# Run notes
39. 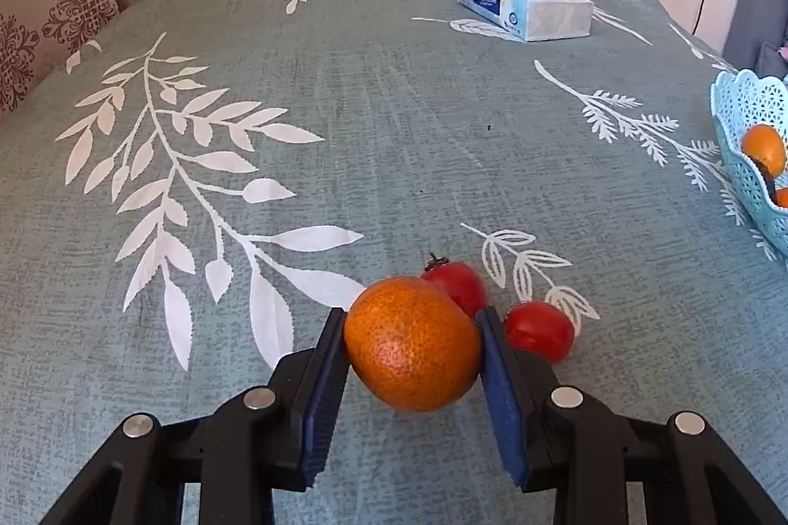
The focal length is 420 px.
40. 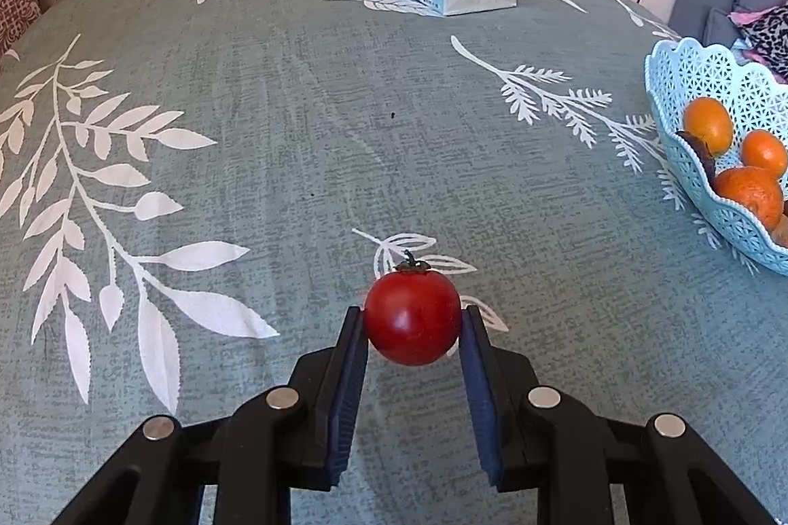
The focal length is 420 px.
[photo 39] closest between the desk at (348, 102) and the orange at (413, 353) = the orange
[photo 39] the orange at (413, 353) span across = 4cm
